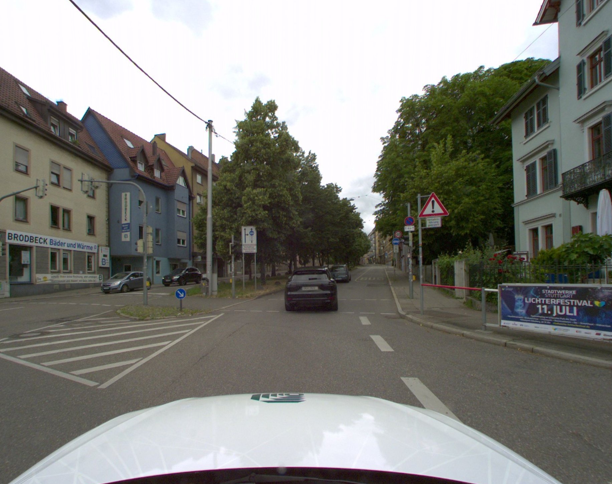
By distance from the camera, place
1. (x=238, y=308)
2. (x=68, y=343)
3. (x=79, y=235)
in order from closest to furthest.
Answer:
(x=68, y=343) → (x=238, y=308) → (x=79, y=235)

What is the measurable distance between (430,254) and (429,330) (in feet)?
68.4

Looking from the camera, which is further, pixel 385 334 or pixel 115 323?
pixel 115 323

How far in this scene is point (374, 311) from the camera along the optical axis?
37.8 ft

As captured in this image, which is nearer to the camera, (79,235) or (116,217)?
(79,235)

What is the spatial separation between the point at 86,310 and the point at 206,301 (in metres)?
5.19

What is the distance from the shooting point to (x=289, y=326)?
885cm

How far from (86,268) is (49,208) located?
561cm

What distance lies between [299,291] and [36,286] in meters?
20.5

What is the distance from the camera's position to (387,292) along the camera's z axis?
62.5 ft

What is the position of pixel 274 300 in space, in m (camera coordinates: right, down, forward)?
(-1.62, 2.88, 15.83)

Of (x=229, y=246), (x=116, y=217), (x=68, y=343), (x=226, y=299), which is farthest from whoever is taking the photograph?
(x=116, y=217)

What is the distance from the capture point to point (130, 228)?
28670 mm

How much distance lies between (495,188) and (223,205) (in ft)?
64.2

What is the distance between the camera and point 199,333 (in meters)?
7.72

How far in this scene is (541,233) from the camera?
1859 cm

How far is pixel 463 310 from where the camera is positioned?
1105 centimetres

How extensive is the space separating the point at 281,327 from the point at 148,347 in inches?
142

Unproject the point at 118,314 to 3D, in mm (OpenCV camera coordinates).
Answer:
(-7273, 2732, 11628)

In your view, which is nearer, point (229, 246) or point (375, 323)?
point (375, 323)

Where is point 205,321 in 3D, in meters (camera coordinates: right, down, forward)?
(-3.15, 2.44, 9.65)

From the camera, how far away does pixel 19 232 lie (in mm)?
19320

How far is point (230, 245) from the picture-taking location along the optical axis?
670 inches
